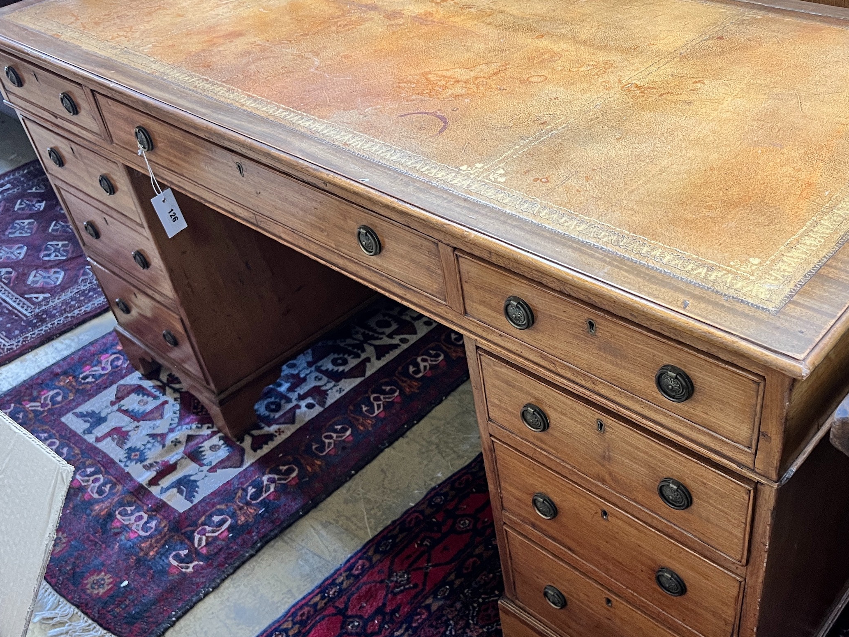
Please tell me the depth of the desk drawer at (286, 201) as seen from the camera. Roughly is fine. About 157cm from the camera.
